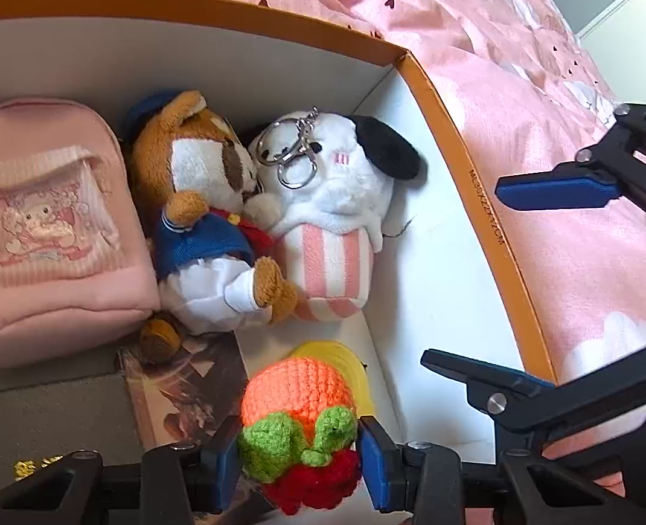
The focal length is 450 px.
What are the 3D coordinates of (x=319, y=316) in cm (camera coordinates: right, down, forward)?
(-0.2, 2.8, 22.9)

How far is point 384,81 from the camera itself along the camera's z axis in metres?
0.252

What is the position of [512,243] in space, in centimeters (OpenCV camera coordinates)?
(12.6, -1.5, 28.2)

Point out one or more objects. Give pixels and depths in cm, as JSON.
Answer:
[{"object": "brown dog", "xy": [207, 212], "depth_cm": 19.4}, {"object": "white dog", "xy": [334, 206], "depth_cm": 21.6}]

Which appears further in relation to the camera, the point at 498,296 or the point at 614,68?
the point at 614,68

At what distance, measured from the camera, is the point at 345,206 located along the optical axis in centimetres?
21.7

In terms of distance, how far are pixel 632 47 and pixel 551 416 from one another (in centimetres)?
255.4

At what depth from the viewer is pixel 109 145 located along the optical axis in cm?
18.2

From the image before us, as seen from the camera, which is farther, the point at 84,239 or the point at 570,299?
the point at 570,299

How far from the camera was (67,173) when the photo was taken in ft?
0.522

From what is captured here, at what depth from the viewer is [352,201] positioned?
0.719 ft

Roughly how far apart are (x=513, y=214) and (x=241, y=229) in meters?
0.192

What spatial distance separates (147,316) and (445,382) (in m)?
0.156

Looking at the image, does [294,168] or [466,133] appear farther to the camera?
[466,133]

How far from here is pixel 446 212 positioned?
0.742 ft

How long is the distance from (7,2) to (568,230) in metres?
0.358

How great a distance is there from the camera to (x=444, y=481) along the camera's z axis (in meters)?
0.081

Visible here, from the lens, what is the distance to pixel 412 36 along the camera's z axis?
366 millimetres
